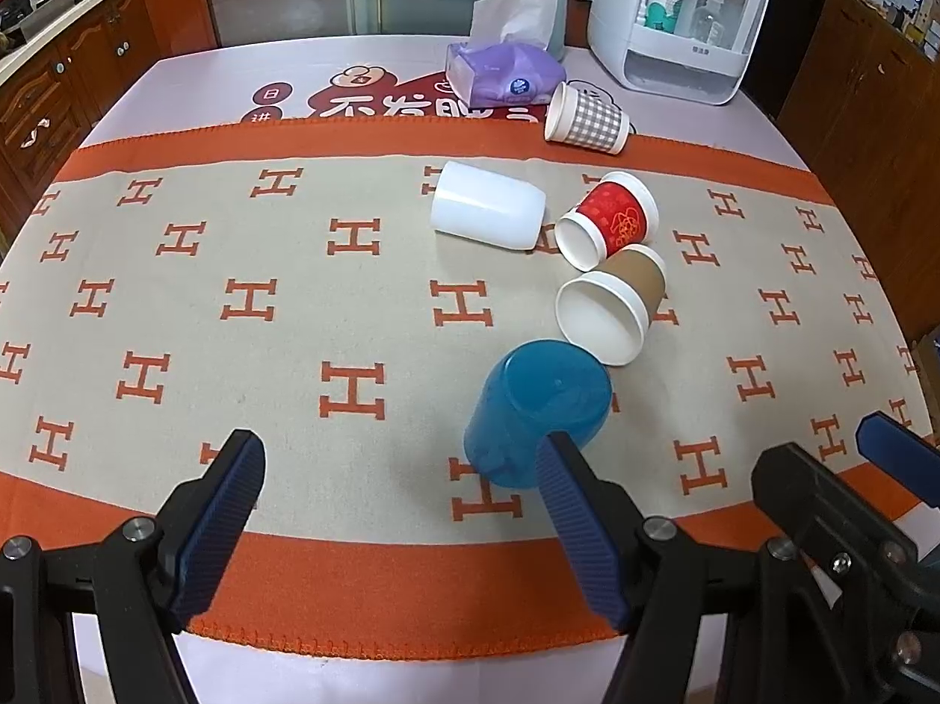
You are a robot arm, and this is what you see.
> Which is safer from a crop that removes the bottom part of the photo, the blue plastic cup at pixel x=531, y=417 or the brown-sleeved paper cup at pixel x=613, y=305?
the brown-sleeved paper cup
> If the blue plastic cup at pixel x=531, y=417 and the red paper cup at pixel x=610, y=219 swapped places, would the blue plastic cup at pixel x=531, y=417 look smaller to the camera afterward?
yes
